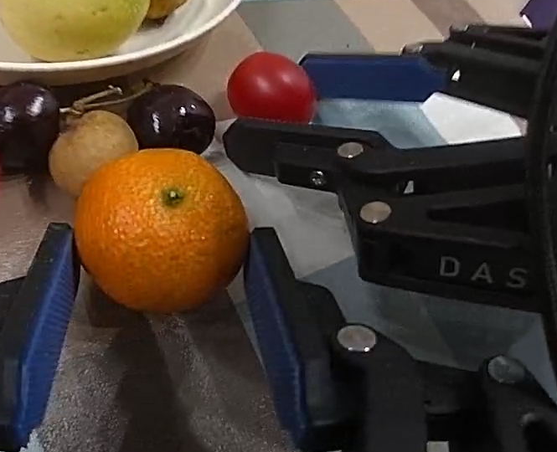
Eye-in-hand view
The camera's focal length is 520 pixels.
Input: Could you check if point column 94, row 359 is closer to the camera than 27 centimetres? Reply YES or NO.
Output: YES
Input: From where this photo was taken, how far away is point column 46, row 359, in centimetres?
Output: The camera is 8.6 centimetres from point column 46, row 359.
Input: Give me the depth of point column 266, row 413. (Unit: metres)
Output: Close to 0.170 metres.
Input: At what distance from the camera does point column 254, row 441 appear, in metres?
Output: I'd estimate 0.164 metres.
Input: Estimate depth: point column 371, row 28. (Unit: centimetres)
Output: About 30.6 centimetres from the camera.
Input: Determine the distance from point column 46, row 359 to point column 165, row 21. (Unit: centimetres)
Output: The distance is about 19.1 centimetres.
